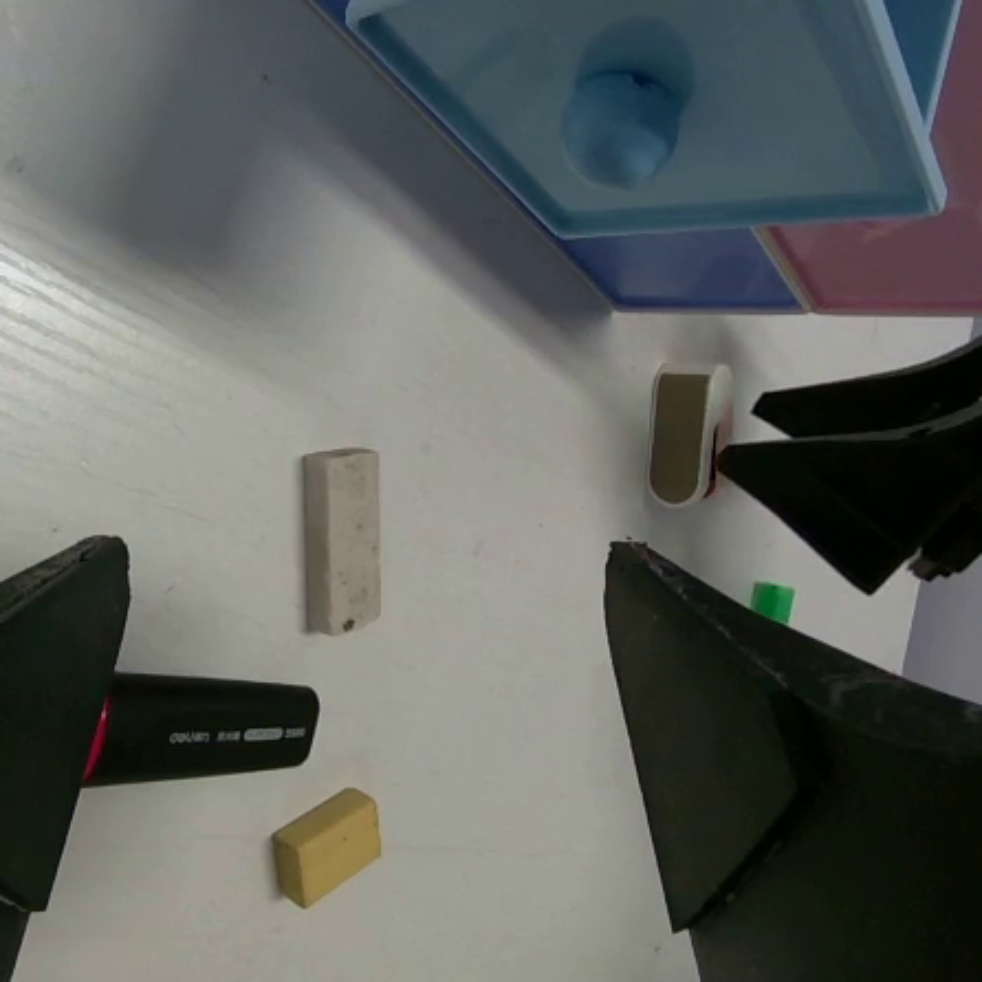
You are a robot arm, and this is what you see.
Q: Test item: indicate whether the tan eraser at pixel (329,844) is located left or right of the gripper.
A: left
Q: Give the lateral move that would center the gripper on the blue knob.
A: 0.041 m right
Q: right shift needed to reach the white eraser at pixel (337,481)?
A: no
Q: Please estimate how far the white eraser at pixel (337,481) lies ahead of the gripper tips along its pointing axis.
A: 0.073 m
